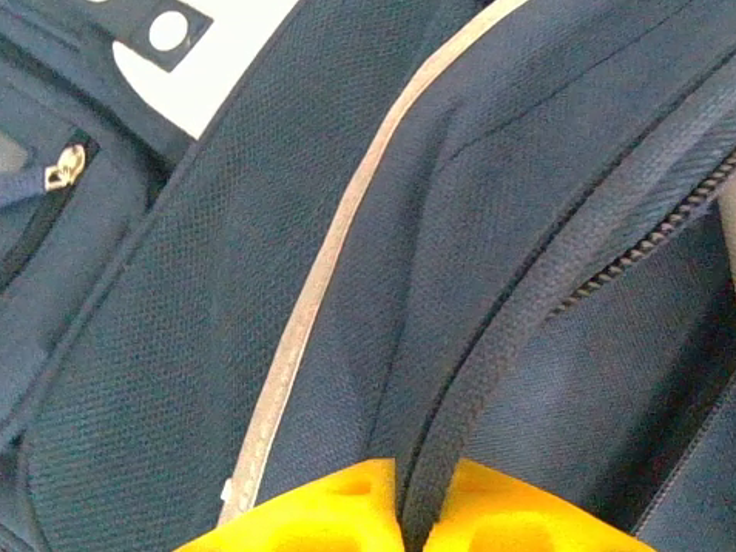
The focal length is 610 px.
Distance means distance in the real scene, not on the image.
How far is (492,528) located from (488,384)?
1.7 cm

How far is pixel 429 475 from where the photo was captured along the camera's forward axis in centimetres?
7.1

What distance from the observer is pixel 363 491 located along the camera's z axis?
79mm

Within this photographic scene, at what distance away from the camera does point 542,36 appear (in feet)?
0.342

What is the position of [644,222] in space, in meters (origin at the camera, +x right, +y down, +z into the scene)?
(0.034, -0.007, 0.072)

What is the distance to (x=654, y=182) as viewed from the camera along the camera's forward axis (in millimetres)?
70

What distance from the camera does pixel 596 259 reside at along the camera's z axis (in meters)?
0.071

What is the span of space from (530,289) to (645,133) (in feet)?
0.079

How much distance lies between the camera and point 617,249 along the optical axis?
0.072 metres

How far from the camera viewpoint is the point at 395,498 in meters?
0.075

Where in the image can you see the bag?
(284, 204)

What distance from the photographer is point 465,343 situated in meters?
0.071

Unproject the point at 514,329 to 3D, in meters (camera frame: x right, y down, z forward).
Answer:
(0.017, 0.006, 0.069)
